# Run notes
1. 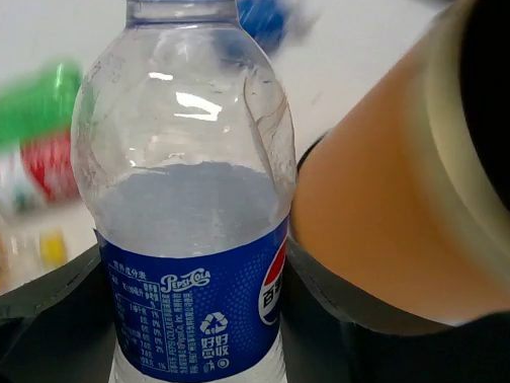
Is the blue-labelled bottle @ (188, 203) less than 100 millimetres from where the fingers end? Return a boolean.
true
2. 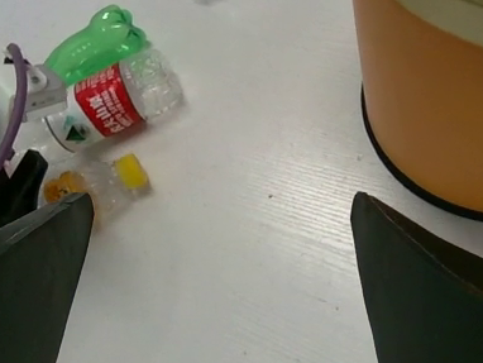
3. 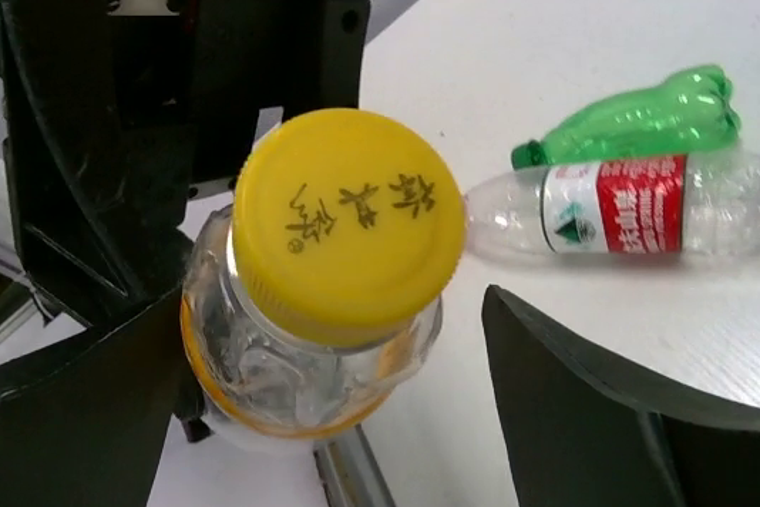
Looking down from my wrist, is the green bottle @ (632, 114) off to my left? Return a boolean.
false
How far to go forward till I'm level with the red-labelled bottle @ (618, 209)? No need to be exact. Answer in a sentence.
Measured along the approach axis, the fingertips are short of the red-labelled bottle @ (618, 209) by 157 millimetres.
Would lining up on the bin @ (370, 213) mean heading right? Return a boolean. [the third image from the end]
true
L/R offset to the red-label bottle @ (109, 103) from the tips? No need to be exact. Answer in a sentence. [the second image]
Centering the tool tip on the red-label bottle @ (109, 103) calls for a sideways translation of 125 millimetres left.
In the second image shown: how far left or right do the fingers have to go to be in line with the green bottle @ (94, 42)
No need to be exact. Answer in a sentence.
With respect to the gripper tips, the lateral displacement of the green bottle @ (94, 42) is 151 millimetres left.
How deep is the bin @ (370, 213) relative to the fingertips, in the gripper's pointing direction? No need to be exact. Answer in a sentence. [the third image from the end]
The approach depth from the fingertips to the bin @ (370, 213) is about 85 millimetres.
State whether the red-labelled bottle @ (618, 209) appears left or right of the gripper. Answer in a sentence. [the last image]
Compared with the jaws, the red-labelled bottle @ (618, 209) is off to the right.
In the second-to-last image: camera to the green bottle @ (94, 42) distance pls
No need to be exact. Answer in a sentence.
The distance between the lens and the green bottle @ (94, 42) is 519 millimetres.
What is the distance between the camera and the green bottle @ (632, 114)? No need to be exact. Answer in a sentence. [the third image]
Measured from the camera, the green bottle @ (632, 114) is 392 millimetres away.
